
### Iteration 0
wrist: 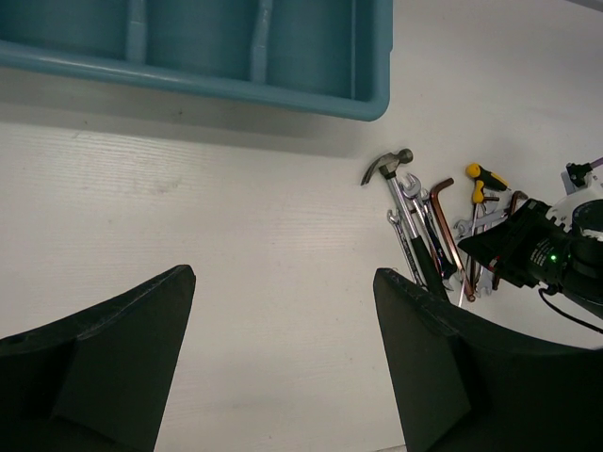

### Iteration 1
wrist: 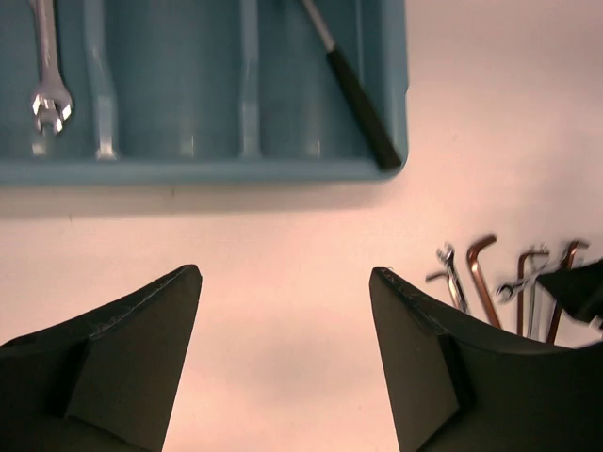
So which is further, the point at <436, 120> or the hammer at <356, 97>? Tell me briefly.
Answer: The more distant is the point at <436, 120>.
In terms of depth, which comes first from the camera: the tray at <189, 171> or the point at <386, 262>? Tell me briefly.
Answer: The tray at <189, 171> is nearer.
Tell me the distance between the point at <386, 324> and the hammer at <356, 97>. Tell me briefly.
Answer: Approximately 9.6 inches.
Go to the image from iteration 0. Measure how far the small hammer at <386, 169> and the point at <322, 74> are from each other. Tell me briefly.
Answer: About 5.6 inches apart.
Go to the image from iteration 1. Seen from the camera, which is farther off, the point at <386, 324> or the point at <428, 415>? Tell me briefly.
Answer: the point at <386, 324>
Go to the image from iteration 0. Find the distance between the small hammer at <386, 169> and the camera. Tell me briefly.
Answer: Roughly 18.7 inches.
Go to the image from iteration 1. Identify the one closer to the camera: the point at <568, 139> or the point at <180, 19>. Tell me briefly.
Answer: The point at <180, 19> is nearer the lens.
